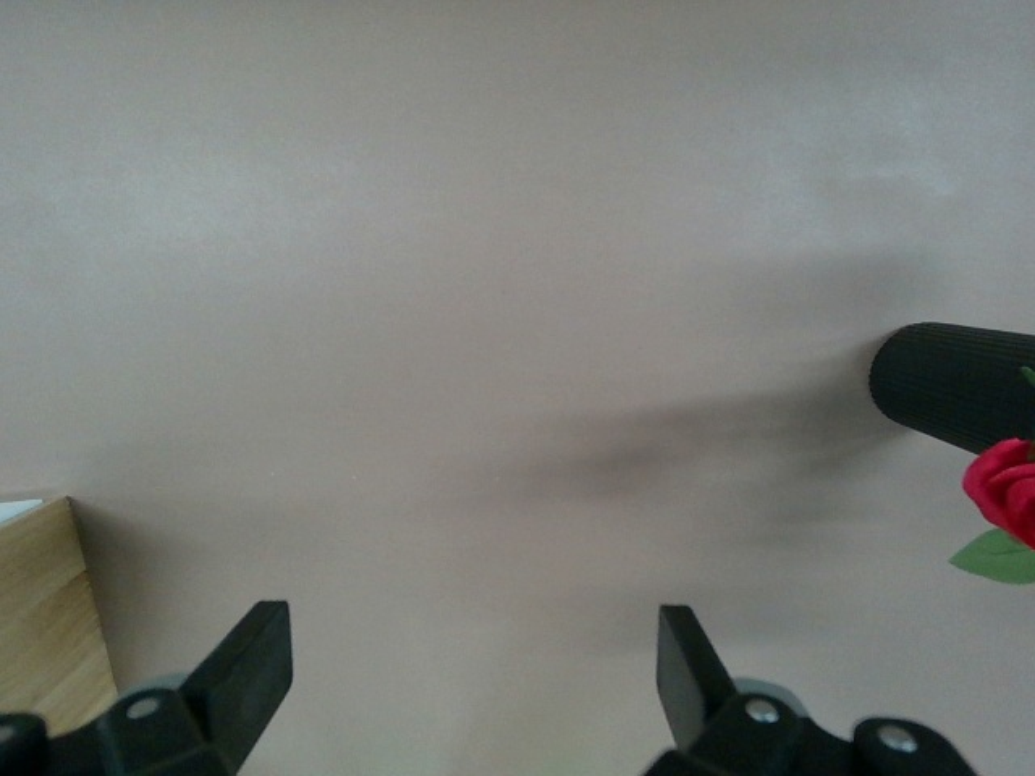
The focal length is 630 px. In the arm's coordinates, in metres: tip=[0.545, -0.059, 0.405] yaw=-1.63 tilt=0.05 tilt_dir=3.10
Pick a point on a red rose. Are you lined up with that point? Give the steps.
Red rose: pixel (1000, 477)
Going straight down, the gripper lands at: (504, 383)
Error right in the image: about 0.211 m
Error up in the image: about 0.005 m (measured in the arm's xy plane; from this camera angle, the point appears below the landing spot)
Image right, in the arm's axes = (cos(yaw), sin(yaw)) = (cos(-1.63), sin(-1.63)) = (-0.059, -0.998)
Image up, in the arm's axes = (-sin(yaw), cos(yaw)) = (0.998, -0.059)
Move = error right * image right + error up * image up = 0.211 * (-0.059, -0.998) + 0.005 * (0.998, -0.059) = (-0.007, -0.211) m
Goal = tip + move = (0.545, -0.059) + (-0.007, -0.211) = (0.538, -0.270) m
Length of the move = sqrt((-0.007)^2 + (-0.211)^2) = 0.211 m
Lined up (within 0.02 m)? 0.211 >= 0.02, so no
